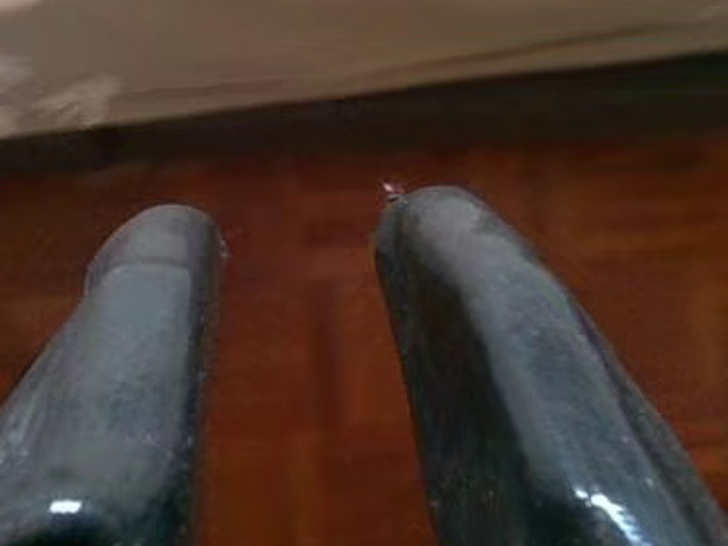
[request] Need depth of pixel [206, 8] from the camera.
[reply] 32cm.
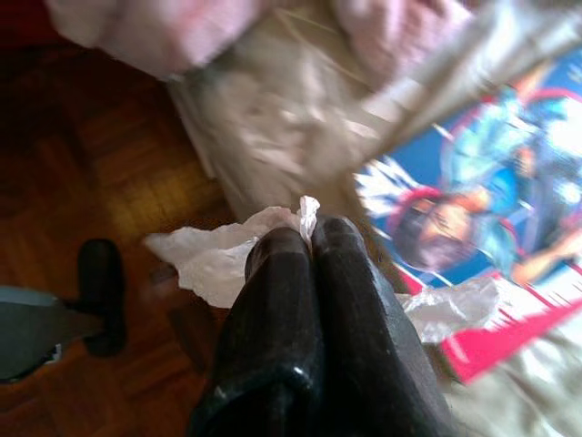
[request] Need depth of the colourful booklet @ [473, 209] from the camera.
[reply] 22cm.
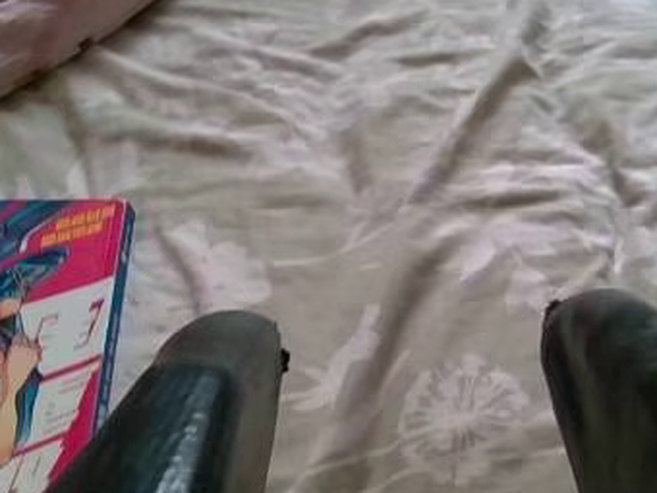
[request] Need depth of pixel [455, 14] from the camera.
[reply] 51cm.
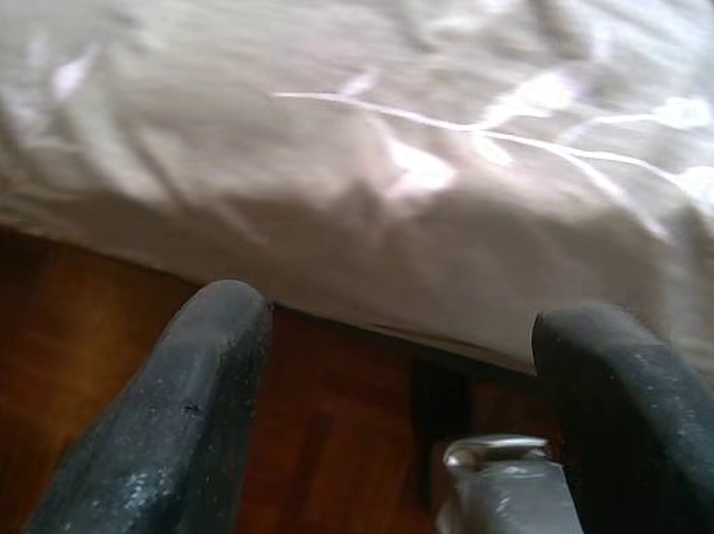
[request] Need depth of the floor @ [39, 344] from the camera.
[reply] 86cm.
